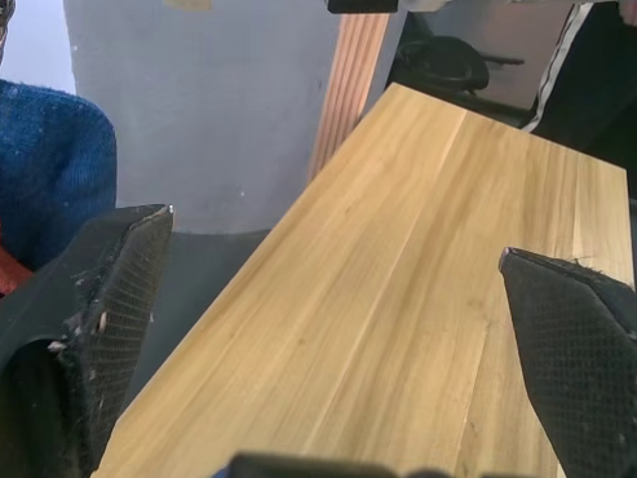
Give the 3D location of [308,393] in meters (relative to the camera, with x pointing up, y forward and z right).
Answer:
(-0.090, 0.302, -0.006)

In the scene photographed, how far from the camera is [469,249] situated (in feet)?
1.404

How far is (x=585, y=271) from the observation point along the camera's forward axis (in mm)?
87

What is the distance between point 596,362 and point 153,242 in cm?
7.4

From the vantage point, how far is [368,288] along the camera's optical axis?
1.220 feet

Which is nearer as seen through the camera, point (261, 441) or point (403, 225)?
point (261, 441)

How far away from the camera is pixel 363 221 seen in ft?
1.399

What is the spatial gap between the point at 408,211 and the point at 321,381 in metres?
0.194

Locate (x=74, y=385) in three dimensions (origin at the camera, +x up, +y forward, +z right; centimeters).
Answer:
(-1.8, 6.3, -3.0)

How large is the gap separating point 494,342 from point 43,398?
1.110 ft

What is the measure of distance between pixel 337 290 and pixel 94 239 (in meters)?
0.294

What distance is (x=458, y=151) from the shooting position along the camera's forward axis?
1.765 ft

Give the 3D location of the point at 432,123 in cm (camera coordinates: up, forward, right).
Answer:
(13.0, 57.2, 12.8)

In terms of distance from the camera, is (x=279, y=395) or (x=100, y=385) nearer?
(x=100, y=385)

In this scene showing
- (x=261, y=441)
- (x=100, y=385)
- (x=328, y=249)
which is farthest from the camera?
(x=328, y=249)

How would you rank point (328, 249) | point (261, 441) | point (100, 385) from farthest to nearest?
point (328, 249)
point (261, 441)
point (100, 385)

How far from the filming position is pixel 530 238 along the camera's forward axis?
17.94 inches

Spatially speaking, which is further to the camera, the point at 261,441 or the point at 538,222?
the point at 538,222

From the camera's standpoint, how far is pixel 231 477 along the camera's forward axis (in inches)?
1.97

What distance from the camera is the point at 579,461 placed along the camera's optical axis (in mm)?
79

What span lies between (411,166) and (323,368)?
25.5 cm

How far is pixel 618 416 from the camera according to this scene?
7.1 centimetres

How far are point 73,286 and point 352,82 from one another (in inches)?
21.19
